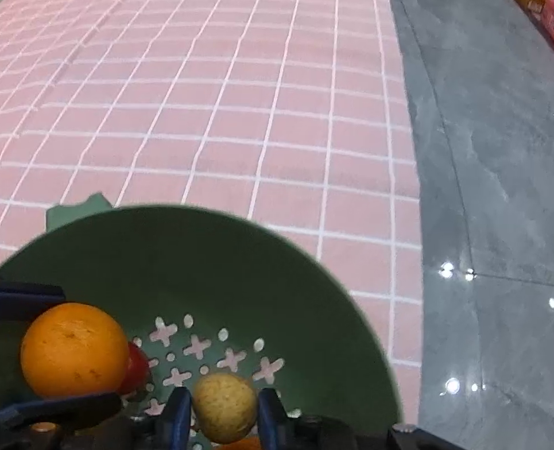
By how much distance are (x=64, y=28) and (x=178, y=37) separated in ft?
0.582

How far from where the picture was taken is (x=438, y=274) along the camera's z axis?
735 mm

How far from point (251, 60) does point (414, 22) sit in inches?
45.91

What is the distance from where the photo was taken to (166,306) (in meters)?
0.223

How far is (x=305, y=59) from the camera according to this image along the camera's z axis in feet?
1.305

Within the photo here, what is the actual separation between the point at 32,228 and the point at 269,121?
0.656 ft

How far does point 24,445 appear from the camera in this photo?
0.228 feet

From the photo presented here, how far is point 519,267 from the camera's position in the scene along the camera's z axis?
748mm

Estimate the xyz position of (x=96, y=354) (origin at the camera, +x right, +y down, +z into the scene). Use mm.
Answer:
(-68, 48, 146)

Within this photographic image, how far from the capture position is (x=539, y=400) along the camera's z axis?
595 mm

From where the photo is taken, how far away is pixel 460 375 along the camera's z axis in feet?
2.053

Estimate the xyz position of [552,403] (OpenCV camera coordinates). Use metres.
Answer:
(0.494, 0.281, 0.590)

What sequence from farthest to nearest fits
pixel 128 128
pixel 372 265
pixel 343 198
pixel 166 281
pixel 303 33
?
1. pixel 303 33
2. pixel 128 128
3. pixel 343 198
4. pixel 372 265
5. pixel 166 281

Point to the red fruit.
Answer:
(135,366)

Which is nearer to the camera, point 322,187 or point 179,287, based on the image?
point 179,287

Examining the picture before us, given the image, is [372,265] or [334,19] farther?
[334,19]

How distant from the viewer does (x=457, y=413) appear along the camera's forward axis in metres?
0.589

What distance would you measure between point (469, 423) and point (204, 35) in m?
0.652
